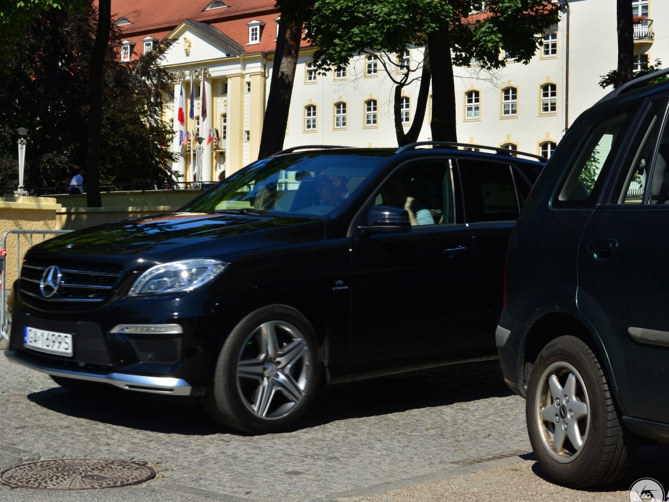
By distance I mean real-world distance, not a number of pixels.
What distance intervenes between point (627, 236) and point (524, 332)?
33.6 inches

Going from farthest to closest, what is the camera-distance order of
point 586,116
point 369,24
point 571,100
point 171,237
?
point 571,100 → point 369,24 → point 171,237 → point 586,116

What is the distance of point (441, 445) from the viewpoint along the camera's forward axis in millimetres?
6108

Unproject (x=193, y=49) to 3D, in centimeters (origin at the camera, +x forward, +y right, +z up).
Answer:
(7654, -1007, 1439)

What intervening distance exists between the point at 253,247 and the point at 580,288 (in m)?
2.15

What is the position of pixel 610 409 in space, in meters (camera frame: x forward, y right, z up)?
(4.68, 1.20, -0.69)

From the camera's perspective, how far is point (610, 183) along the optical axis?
4933 mm

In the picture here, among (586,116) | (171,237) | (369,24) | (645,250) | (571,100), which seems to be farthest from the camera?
(571,100)

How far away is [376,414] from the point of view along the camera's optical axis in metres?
7.10

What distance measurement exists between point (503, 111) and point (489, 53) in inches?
1535

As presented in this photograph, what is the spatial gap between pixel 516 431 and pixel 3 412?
3.24 metres

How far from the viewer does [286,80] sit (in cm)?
2025

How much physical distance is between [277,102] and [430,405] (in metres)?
13.2

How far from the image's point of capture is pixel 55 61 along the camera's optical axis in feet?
143

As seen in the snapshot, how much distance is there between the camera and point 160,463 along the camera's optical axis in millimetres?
5492

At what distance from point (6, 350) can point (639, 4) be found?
173 ft

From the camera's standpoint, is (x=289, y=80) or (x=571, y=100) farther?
(x=571, y=100)

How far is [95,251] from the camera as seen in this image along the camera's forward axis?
21.0ft

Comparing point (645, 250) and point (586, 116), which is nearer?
point (645, 250)

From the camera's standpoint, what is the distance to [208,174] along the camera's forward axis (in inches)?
2999

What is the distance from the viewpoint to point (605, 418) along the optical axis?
4.69 meters

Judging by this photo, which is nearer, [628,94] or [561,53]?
[628,94]

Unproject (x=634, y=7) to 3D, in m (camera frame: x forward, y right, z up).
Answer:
(55.86, 15.52, 12.59)
